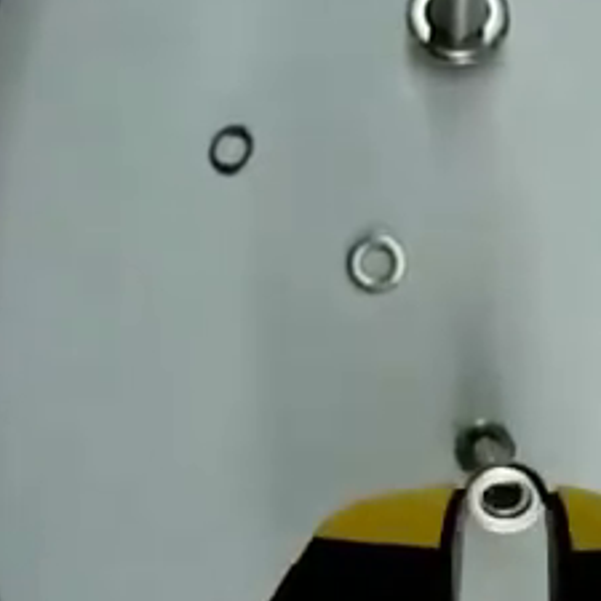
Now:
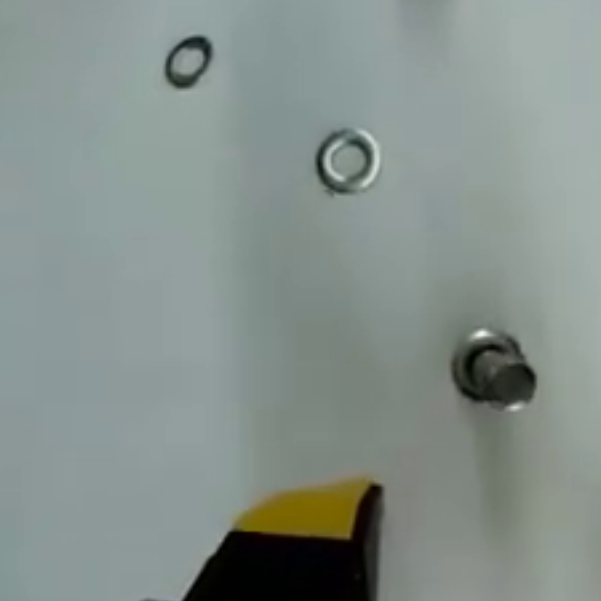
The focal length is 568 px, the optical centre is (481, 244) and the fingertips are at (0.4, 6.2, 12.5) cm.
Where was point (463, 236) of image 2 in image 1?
[472, 338]
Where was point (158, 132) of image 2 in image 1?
[198, 213]
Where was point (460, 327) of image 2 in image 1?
[466, 416]
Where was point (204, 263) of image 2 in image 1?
[241, 339]
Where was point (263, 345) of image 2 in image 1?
[292, 416]
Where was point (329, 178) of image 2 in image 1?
[357, 279]
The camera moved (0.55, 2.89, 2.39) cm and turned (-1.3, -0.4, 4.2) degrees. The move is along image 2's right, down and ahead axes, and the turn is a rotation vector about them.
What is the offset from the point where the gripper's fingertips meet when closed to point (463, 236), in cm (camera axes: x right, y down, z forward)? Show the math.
Same point in image 1: (472, 338)
Lens distortion: small
With the camera's turn undone = (472, 338) rotated by (1.3, 0.4, -4.2) degrees = (482, 325)
Parallax in y = 325 − 236 = 89 px
Pixels from centre = 325 − 244 = 81 px
Depth = (focal length × move down − pixels from centre × move ahead) / parallax = (568 × 2.89 − 81 × 2.39) / 89 = (1641.52 − 193.59) / 89 = 1447.93 / 89 = 16.3 cm
Right of the camera = (x − centre x) × depth / focal length = (463 − 481) × 16.3 / 568 = -0.5 cm
Down from the camera = (y − centre y) × depth / focal length = (236 − 244) × 16.3 / 568 = -0.2 cm
Offset = (right, down, depth) − fingertips = (-0.5, -0.2, 16.3) − (0.4, 6.2, 12.5) = (-0.9, -6.4, 3.8) cm
Is that point where the fingertips would close? no
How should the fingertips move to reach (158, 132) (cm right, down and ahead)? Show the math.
Same point in image 1: (198, 213)
Lens distortion: too large to triangulate
Depth by eye ≈ 16.1 cm
Right of the camera ≈ -10.5 cm
Down from the camera ≈ -3.7 cm
Offset = (right, down, depth) − fingertips = (-10.5, -3.7, 16.1) − (0.4, 6.2, 12.5) = (-10.9, -9.9, 3.6) cm
Is that point where the fingertips would close? no
